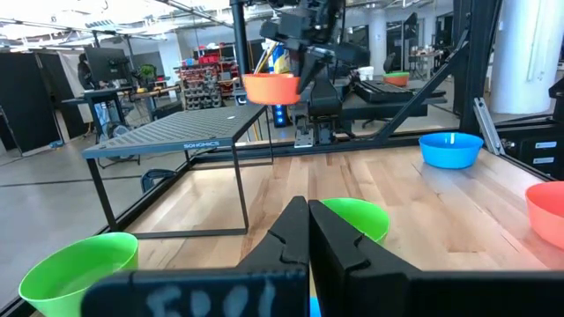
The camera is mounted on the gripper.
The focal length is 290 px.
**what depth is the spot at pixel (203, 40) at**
~3.56 m

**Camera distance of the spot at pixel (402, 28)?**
~2.92 m

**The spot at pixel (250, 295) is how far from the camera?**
~0.03 m

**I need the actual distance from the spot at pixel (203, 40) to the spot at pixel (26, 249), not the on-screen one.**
~2.81 m

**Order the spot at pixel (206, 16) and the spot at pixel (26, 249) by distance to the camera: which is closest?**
The spot at pixel (26, 249)

